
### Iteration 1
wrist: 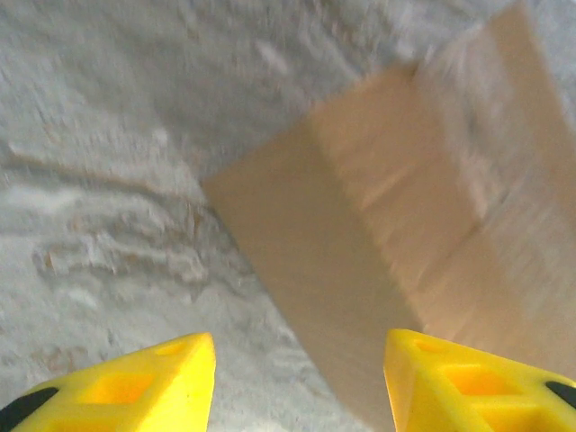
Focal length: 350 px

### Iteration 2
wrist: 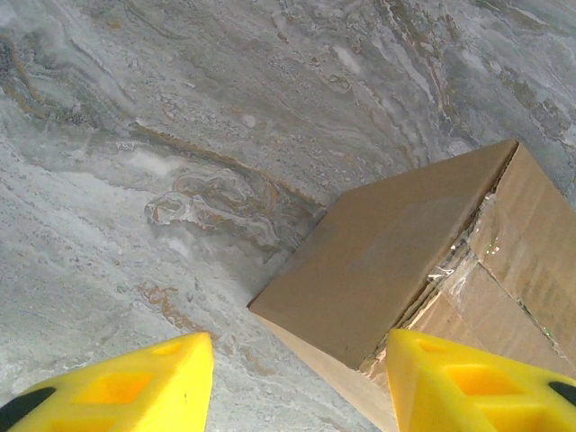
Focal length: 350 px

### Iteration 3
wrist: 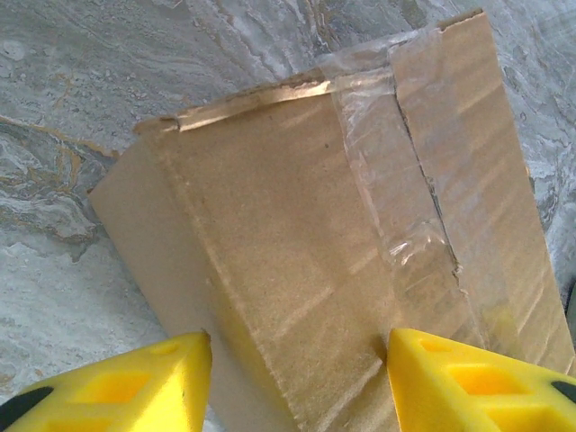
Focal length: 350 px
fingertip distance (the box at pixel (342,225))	35 mm
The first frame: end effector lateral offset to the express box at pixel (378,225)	right by 27 mm
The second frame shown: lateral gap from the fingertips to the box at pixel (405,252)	right by 49 mm
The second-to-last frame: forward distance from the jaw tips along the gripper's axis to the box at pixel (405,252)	69 mm
